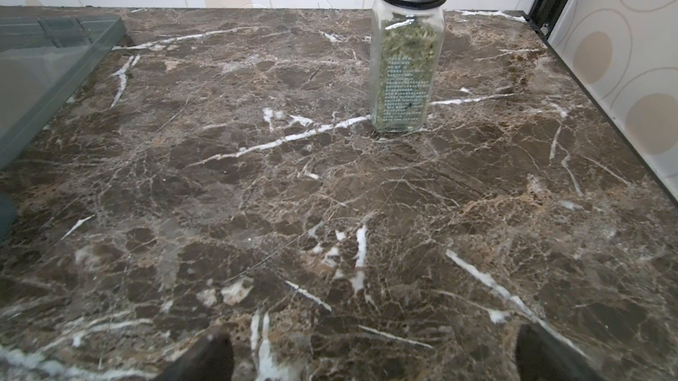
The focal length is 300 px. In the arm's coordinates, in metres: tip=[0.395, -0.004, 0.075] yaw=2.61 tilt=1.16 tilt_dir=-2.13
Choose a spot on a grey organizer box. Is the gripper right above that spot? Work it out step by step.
Grey organizer box: at (22, 61)
Going straight down, the gripper lands at: (366, 375)
Offset right in the image ~ -0.308 m
Offset up in the image ~ 0.224 m
Image right, in the arm's axes = (cos(yaw), sin(yaw)) = (cos(2.61), sin(2.61)) = (-0.862, 0.507)
Image up, in the arm's axes = (-sin(yaw), cos(yaw)) = (-0.507, -0.862)
Move = offset right * image right + offset up * image up = -0.308 * (-0.862, 0.507) + 0.224 * (-0.507, -0.862) = (0.152, -0.349) m
Target = tip + move = (0.395, -0.004) + (0.152, -0.349) = (0.547, -0.353) m
Length of the move = sqrt(0.152**2 + (-0.349)**2) = 0.381 m
Lined up (within 0.02 m)? 0.381 >= 0.02, so no
